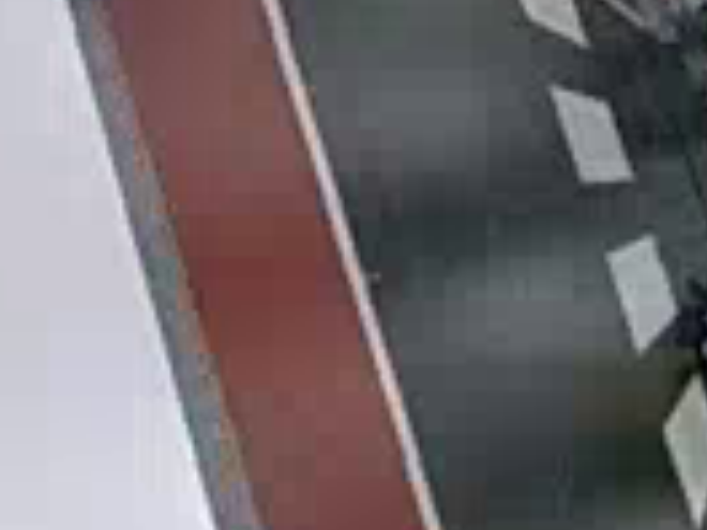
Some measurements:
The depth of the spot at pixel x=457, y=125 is 4.621 m.
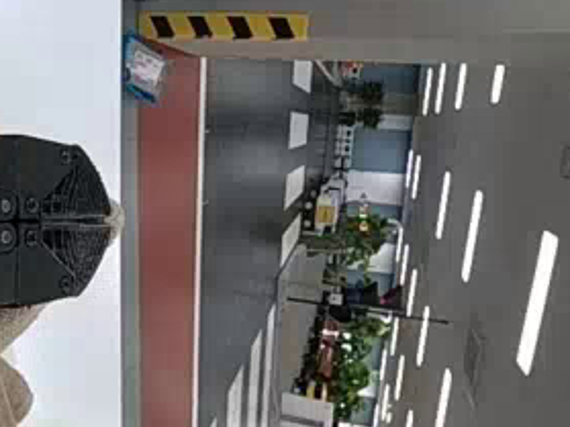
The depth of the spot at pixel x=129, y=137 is 2.119 m.
